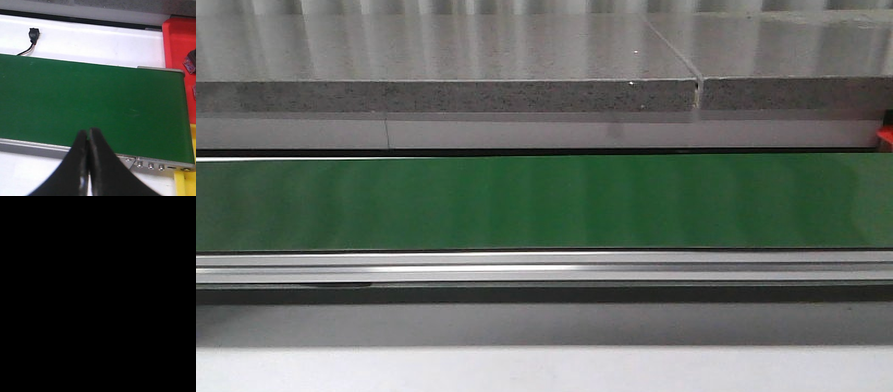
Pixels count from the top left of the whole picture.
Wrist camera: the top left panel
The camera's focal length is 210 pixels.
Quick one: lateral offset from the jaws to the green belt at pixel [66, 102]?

left 3.5 centimeters

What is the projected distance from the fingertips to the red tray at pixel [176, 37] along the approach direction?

about 39.8 centimeters

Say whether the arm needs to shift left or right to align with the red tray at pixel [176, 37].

right

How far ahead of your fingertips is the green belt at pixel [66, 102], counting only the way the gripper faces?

about 19.6 centimeters

